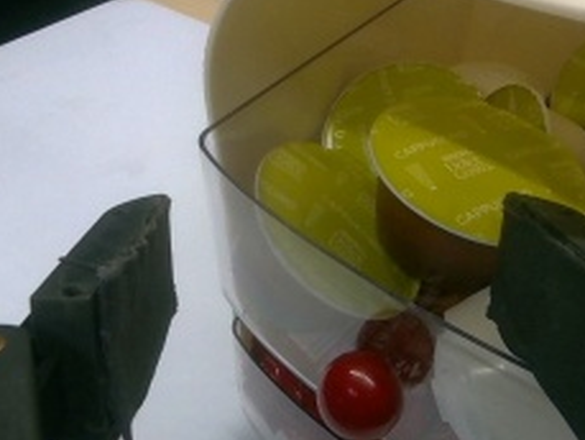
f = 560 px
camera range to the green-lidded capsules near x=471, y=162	14 cm
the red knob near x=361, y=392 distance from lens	11 cm
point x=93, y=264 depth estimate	7 cm
